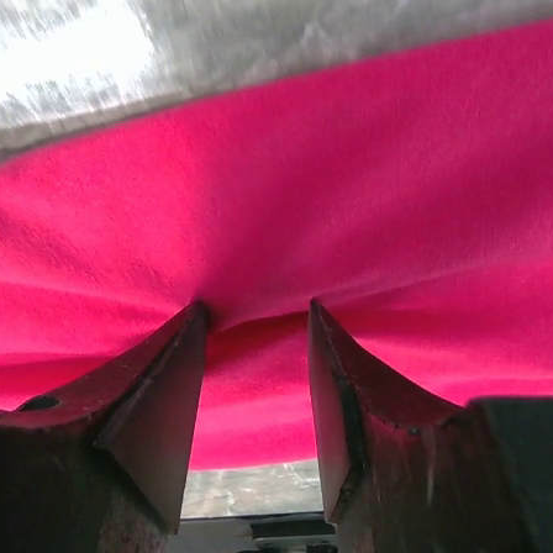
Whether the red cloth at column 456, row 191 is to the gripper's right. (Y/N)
Y

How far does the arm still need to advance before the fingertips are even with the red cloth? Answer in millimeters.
8

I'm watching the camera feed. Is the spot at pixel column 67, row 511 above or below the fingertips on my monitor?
below

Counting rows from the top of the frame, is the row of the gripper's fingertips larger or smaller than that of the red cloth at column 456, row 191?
larger

